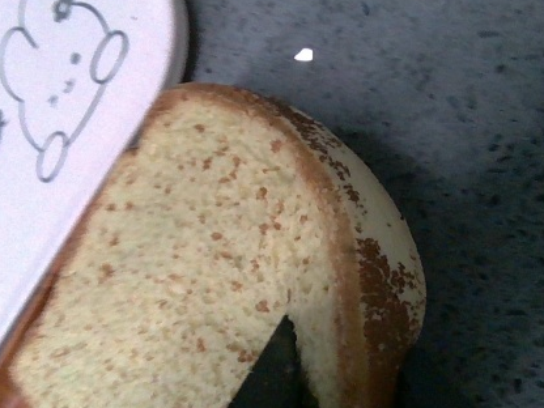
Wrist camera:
Query: Check whether point column 481, row 52 lies at a greater depth than point column 96, row 234.
Result: no
Query: Farther one, point column 106, row 256 or point column 324, row 141?
Result: Point column 106, row 256 is deeper.
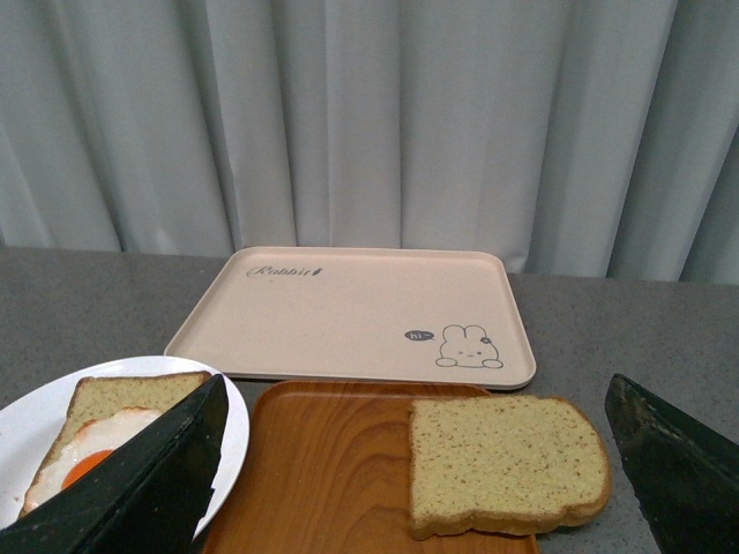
Query: Check whether point column 23, row 254 lies at a greater depth than point column 405, row 292.
Result: yes
Query: Farther one, point column 348, row 483 or point column 375, row 359?
Result: Point column 375, row 359 is deeper.
